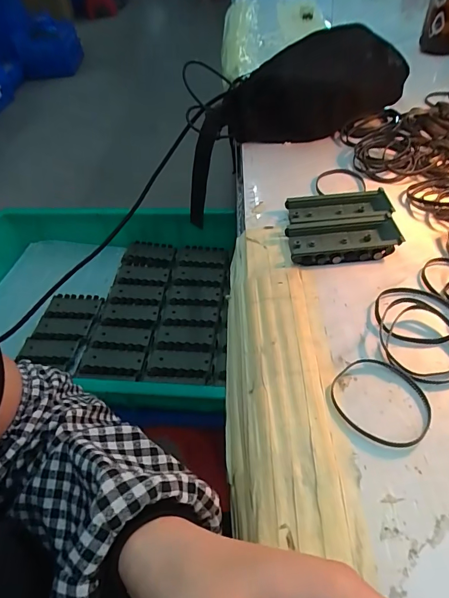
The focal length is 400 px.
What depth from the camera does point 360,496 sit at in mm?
231

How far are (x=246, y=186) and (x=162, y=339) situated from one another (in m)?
0.262

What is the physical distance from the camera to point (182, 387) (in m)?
0.466

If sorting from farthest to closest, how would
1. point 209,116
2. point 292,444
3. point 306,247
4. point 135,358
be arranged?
point 135,358 → point 209,116 → point 306,247 → point 292,444

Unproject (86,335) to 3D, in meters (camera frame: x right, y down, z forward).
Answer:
(-0.211, 0.057, 0.608)

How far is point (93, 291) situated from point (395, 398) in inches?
21.09

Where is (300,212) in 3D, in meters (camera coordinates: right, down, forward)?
(0.078, -0.089, 0.405)

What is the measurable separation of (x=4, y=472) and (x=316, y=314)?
25.1 cm

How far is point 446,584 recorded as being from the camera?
20.0cm

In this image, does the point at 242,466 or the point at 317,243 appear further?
the point at 317,243

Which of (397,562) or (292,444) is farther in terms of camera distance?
(292,444)

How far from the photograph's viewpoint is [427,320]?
306 mm

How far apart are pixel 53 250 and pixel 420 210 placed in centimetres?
63.8

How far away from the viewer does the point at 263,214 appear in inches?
16.75

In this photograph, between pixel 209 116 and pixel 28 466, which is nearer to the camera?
pixel 28 466

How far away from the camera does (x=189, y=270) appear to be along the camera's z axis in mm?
693

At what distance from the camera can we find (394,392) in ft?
0.898

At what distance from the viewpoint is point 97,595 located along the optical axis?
0.594 feet

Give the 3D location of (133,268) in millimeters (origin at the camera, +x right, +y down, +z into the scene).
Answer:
(-162, -55, 705)

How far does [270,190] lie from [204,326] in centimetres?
24.5

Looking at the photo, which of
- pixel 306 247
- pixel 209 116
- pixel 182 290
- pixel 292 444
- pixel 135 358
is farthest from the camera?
pixel 182 290

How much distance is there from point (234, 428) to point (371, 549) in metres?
0.104

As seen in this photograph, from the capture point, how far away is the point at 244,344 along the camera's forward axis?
31.0cm
